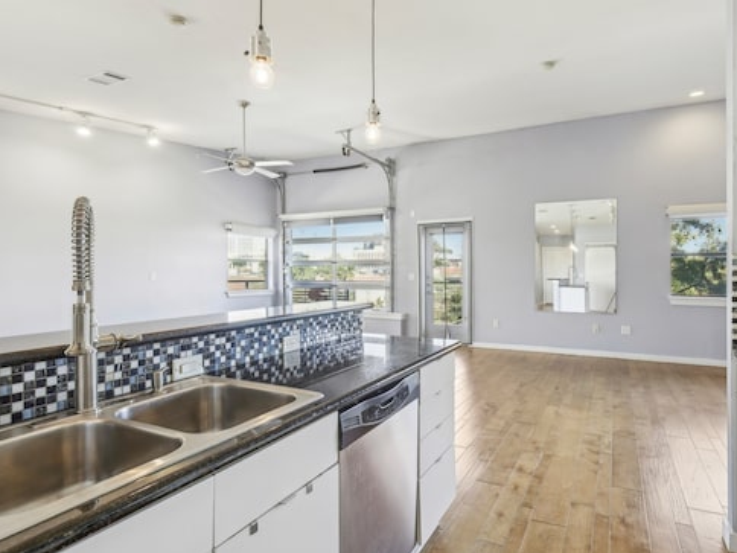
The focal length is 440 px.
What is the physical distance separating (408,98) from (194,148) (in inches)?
165

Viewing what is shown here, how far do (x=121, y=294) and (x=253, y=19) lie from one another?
15.1ft

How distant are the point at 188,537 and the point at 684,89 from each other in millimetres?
6030

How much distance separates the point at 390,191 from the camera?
292 inches

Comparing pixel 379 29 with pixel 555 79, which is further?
pixel 555 79

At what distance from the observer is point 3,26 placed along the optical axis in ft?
12.5

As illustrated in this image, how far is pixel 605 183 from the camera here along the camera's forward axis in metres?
5.61

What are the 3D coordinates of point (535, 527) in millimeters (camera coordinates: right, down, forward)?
(831, 1245, 2099)

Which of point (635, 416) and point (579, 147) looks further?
point (579, 147)

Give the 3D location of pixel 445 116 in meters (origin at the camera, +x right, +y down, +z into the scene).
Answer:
(1.05, -2.14, 5.76)

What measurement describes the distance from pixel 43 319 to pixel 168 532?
6358 millimetres

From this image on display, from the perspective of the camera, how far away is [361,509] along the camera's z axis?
1443 millimetres

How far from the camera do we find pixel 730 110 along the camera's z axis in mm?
1909

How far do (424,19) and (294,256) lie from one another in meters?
5.97

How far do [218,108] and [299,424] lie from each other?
5507mm

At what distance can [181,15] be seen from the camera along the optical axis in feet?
11.7

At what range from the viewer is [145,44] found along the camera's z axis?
13.4 ft

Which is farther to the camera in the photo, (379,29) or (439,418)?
(379,29)

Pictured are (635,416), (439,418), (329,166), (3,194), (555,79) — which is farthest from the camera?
(329,166)

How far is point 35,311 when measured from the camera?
5869mm

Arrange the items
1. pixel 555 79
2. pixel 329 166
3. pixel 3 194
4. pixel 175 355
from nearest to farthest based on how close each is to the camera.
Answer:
1. pixel 175 355
2. pixel 555 79
3. pixel 3 194
4. pixel 329 166

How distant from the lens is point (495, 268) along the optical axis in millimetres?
6455

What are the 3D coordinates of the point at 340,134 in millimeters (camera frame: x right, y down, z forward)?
(-411, -2188, 6781)
